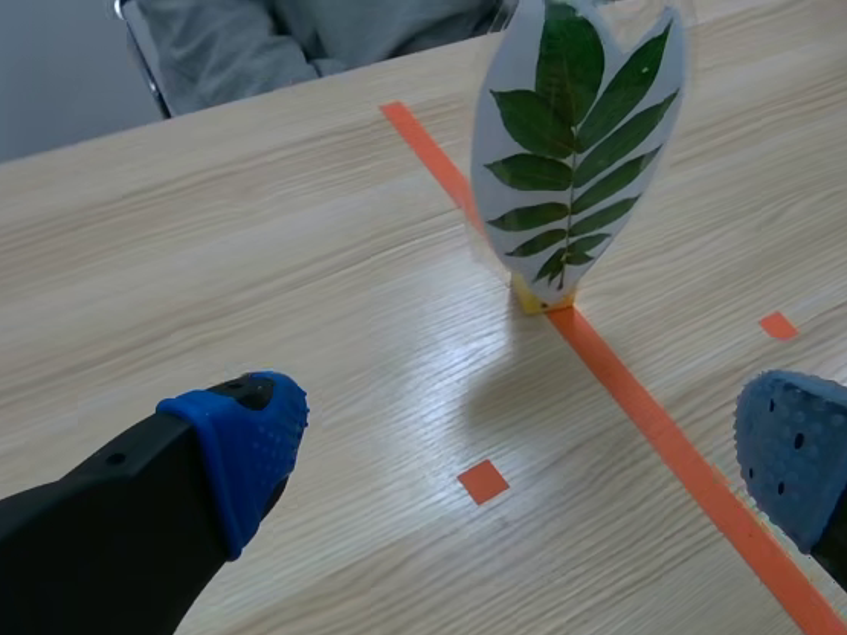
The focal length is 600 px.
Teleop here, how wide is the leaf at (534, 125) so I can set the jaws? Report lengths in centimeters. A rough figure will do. Looks like 2 cm.
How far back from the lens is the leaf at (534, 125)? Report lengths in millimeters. I'd say 256 mm.
